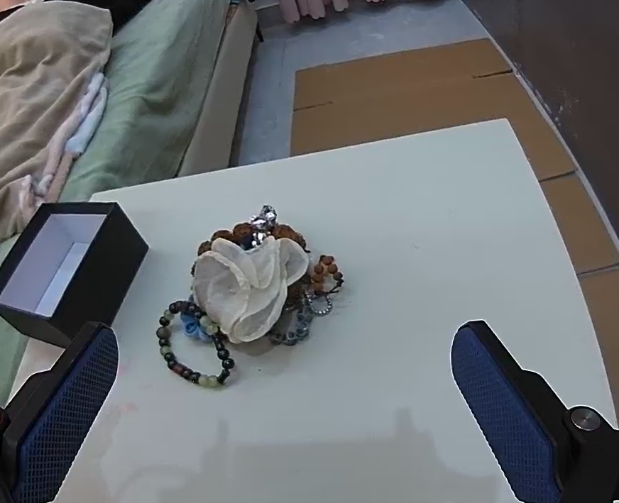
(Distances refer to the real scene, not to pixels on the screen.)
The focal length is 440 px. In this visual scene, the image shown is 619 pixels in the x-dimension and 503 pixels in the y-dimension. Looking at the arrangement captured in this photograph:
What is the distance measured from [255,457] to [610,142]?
820 millimetres

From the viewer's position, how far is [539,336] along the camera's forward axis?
23.6 centimetres

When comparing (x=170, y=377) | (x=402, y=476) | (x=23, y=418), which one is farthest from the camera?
(x=170, y=377)

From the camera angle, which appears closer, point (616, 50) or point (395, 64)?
point (616, 50)

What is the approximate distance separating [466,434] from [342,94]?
116.1 centimetres

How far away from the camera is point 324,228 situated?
33.9 centimetres

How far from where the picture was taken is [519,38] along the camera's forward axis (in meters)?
1.013

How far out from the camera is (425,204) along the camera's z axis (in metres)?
0.325

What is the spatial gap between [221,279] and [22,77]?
620 mm

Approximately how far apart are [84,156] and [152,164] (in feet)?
0.404

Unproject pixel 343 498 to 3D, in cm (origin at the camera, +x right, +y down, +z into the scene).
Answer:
(2.0, 13.7, 21.4)

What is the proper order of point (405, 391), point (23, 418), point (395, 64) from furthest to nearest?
point (395, 64)
point (405, 391)
point (23, 418)

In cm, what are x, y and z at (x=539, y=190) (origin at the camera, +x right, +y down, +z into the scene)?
(17.6, -4.2, 29.9)

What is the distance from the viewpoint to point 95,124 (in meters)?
0.571

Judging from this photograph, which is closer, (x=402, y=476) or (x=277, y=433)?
(x=402, y=476)

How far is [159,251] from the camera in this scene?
0.369 m

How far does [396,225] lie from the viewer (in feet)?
1.055

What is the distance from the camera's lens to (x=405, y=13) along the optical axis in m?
1.489

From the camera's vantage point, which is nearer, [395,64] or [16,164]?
[16,164]

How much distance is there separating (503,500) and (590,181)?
33.07 inches

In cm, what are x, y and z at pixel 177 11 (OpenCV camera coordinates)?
(-29.4, -53.4, 84.1)

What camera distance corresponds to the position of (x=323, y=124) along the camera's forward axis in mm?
1167

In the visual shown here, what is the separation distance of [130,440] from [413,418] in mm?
185
